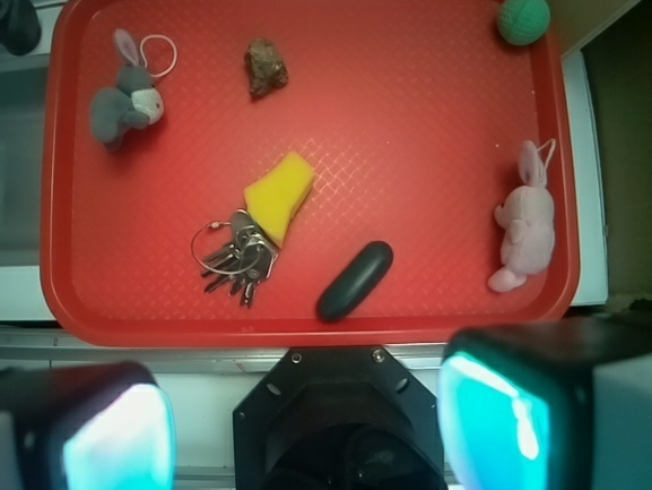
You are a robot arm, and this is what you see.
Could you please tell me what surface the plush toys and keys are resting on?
A red plastic tray
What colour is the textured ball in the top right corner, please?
Light green
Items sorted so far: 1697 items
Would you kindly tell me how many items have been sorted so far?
So far, 1697 items have been sorted.
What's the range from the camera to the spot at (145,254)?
26.7 centimetres.
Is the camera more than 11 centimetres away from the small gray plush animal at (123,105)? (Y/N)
Y.
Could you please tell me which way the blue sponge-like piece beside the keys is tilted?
The sponge-like piece beside the keys is actually yellow, not blue.
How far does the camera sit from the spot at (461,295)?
28.2 centimetres.
